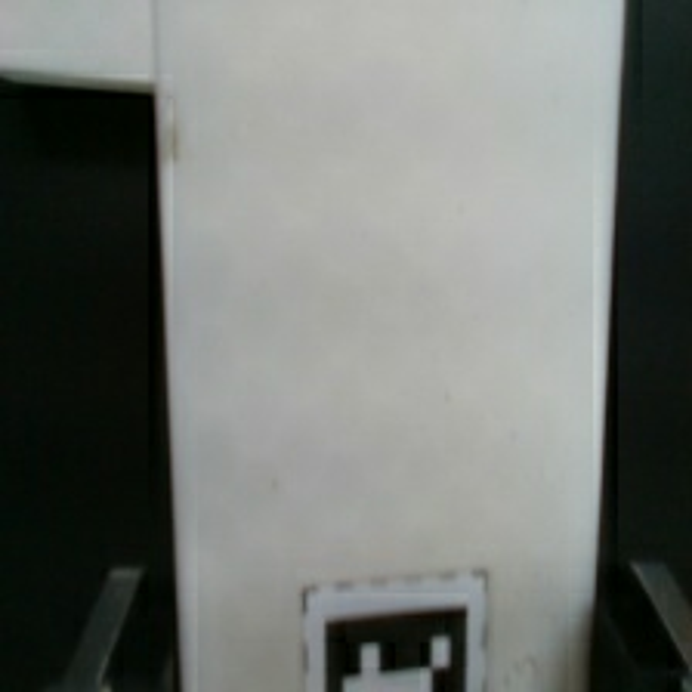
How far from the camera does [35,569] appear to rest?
0.721 feet

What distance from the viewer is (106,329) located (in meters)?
0.215

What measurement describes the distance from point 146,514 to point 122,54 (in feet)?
0.375

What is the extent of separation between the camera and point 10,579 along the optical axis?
0.716 ft

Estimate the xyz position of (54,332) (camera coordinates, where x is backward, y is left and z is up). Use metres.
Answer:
(-0.211, 0.128, 0.002)

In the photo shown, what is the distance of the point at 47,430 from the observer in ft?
0.704

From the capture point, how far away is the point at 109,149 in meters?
0.208

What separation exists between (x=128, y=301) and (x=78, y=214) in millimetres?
28

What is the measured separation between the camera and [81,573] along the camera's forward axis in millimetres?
224

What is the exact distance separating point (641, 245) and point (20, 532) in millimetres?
308

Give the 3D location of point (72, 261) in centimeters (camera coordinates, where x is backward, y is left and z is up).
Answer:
(-21.0, 11.9, 1.9)

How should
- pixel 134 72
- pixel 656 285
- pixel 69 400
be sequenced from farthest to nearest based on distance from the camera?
pixel 656 285
pixel 69 400
pixel 134 72

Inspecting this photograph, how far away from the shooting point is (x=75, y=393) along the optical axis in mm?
215

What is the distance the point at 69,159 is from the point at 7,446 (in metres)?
0.076

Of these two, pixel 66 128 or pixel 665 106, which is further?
pixel 665 106

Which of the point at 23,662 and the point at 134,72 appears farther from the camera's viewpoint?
the point at 23,662

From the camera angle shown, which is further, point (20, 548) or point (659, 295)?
point (659, 295)

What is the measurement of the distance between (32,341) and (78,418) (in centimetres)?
2.6

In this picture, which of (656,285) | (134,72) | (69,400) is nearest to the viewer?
(134,72)

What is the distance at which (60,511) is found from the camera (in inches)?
8.63

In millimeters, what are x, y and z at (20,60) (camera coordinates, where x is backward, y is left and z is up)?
(-174, 118, 56)

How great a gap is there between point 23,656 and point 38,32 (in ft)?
0.512

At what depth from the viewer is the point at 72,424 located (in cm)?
21.6
